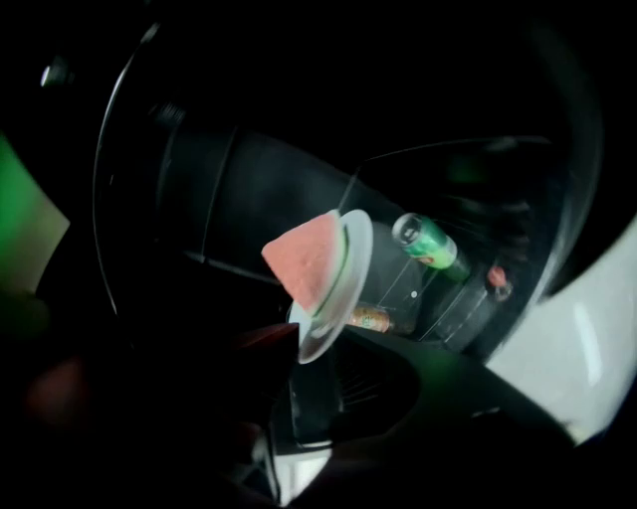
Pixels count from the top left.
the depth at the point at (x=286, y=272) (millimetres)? 116 mm.
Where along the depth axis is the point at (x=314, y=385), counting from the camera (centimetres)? 16.7 cm.
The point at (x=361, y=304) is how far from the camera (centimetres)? 27.8 cm.
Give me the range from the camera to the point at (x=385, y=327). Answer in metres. 0.270 m.
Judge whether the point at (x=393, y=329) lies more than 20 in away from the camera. No.
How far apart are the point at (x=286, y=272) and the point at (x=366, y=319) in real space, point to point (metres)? 0.213 m.
